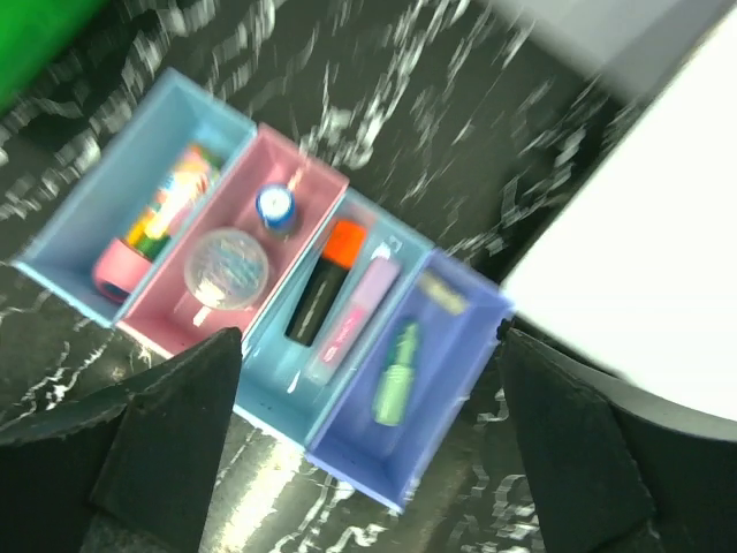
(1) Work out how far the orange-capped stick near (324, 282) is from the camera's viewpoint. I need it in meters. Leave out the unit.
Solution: 0.365
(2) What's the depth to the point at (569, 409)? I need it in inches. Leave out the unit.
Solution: 3.8
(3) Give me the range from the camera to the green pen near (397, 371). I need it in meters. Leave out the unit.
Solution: 0.367
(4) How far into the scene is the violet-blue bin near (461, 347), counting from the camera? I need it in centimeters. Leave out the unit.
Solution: 36.7
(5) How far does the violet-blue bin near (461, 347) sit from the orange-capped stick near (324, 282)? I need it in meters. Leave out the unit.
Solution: 0.123
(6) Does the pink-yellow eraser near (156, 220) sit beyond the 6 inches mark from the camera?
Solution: yep
